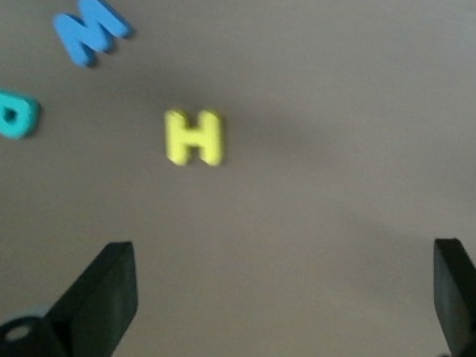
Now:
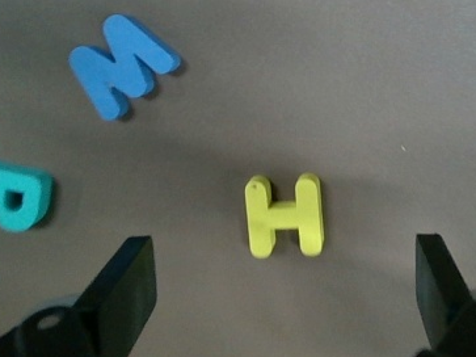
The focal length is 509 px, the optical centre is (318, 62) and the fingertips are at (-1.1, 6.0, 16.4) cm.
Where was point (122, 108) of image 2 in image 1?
[89, 58]
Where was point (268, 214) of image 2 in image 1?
[182, 135]
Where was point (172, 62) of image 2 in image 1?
[125, 29]
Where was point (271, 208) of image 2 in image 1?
[185, 131]
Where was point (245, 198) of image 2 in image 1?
[166, 123]
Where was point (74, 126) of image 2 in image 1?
[54, 67]
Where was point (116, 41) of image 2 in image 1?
[86, 12]
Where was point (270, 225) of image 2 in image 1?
[183, 142]
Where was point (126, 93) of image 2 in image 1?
[92, 48]
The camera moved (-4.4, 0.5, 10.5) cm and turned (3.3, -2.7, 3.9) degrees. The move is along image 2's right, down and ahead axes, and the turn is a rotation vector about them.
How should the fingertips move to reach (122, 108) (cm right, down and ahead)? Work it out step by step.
In image 1: (89, 58)
Lens distortion: small
Without the rotation = (89, 58) rotated by (-3.3, 2.7, -3.9) degrees = (118, 102)
Parallax in y = 102 - 108 = -6 px, too small to triangulate
Depth ≈ 20.5 cm
Right of the camera = (x - centre x) · depth / focal length = (122 - 318) · 20.5 / 509 = -7.9 cm
Down from the camera = (y - centre y) · depth / focal length = (108 - 62) · 20.5 / 509 = 1.9 cm
From the fingertips = (right, down, depth) - fingertips = (-7.9, 1.9, 20.5) - (-1.1, 6.0, 16.4) = (-6.8, -4.1, 4.1) cm
Would the fingertips close on that exact spot? no
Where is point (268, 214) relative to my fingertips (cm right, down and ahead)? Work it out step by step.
In image 1: (182, 135)
Lens distortion: small
Without the rotation = (182, 135) rotated by (-3.3, 2.7, -3.9) degrees = (212, 172)
Parallax in x = 212 - 268 = -56 px
Pixels from centre = 212 - 318 = -106 px
Depth = (focal length · move right - pixels from centre · move ahead) / parallax = (509 · (-4.4) - (-106) · 10.5) / (-56) = (-2239.6 - (-1113)) / (-56) = -1126.6 / (-56) = 20.1 cm
Right of the camera = (x - centre x) · depth / focal length = (268 - 318) · 20.1 / 509 = -2.0 cm
Down from the camera = (y - centre y) · depth / focal length = (214 - 62) · 20.1 / 509 = 6.0 cm
From the fingertips = (right, down, depth) - fingertips = (-2.0, 6.0, 20.1) - (-1.1, 6.0, 16.4) = (-0.9, 0.0, 3.7) cm
Would the fingertips close on that exact spot? no
